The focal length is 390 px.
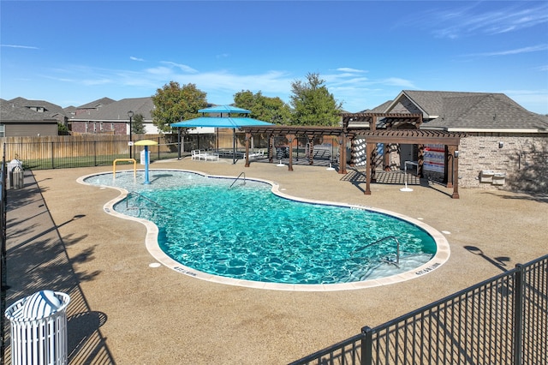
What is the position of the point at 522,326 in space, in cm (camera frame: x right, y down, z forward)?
(350, 203, 550)

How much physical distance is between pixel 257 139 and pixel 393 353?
160 ft

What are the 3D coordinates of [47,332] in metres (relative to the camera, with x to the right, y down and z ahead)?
(-2.77, 1.83, 4.78)

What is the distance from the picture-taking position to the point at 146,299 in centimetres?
746

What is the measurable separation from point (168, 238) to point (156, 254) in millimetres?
2551

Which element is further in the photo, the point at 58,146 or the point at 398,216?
the point at 58,146

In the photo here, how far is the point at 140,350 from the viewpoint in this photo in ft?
18.7

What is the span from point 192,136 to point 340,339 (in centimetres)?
4027

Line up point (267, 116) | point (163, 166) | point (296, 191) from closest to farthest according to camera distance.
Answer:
point (296, 191) < point (163, 166) < point (267, 116)

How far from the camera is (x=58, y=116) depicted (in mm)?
63219

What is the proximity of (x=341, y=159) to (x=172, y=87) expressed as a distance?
68.9 feet

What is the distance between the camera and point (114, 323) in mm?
6484

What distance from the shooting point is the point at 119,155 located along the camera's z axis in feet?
121

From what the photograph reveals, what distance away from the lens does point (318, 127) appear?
2811 cm

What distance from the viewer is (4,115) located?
124 feet

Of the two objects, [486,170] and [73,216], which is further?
[486,170]

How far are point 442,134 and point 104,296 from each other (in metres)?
16.1

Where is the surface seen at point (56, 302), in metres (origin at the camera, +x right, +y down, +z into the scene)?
(-2.76, 1.51, 4.95)

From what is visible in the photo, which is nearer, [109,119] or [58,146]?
[58,146]

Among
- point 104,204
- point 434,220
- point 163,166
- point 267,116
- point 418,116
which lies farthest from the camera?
point 267,116

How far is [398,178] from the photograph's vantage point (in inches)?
934

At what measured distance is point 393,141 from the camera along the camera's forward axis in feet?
60.6

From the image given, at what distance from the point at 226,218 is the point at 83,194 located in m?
7.83
